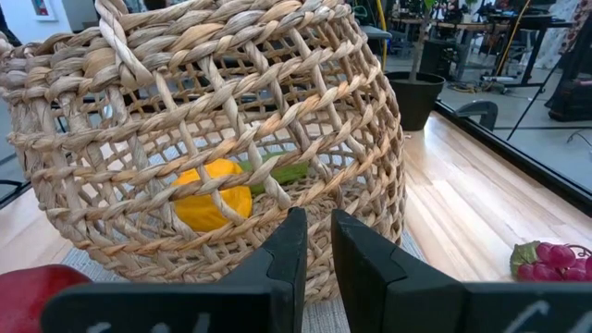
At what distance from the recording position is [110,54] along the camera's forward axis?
0.123m

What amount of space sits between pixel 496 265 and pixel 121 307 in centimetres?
34.3

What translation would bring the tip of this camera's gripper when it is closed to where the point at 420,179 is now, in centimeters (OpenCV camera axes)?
(17.1, 0.0, 32.1)

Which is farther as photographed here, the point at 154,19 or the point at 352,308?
the point at 154,19

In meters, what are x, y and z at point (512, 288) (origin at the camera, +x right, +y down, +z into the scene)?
(0.026, 0.014, 0.035)

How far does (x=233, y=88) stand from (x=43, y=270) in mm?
180

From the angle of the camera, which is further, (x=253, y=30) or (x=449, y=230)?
(x=449, y=230)

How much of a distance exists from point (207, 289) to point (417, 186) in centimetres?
42.1

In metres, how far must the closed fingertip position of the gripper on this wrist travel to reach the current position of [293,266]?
0.046

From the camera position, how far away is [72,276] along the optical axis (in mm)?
197

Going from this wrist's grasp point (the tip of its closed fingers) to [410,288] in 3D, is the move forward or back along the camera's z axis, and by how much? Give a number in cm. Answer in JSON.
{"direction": "back", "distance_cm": 5.4}

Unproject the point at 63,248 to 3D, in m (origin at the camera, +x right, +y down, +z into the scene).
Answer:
(-0.230, 0.082, 0.298)

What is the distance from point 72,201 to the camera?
0.123 m

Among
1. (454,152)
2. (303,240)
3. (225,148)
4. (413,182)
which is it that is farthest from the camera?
(454,152)

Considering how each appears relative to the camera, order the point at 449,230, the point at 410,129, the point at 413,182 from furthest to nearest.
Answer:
the point at 410,129, the point at 413,182, the point at 449,230

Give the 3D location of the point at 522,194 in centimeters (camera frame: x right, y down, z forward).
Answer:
(30.9, 3.8, 40.2)

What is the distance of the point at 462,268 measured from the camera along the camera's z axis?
28.5 centimetres

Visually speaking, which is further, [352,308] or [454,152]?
[454,152]

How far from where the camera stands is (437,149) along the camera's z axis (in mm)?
526

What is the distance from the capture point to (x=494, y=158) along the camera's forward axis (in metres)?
0.497

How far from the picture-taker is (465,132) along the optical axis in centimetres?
59.7

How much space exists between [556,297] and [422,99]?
1.973 ft

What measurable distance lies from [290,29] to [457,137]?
55.0 cm

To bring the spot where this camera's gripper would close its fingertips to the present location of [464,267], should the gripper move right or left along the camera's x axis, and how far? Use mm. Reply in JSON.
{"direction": "right", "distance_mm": 153}

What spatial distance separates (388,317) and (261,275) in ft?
0.089

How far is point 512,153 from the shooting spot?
0.485 m

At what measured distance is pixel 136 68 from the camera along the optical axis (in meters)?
0.116
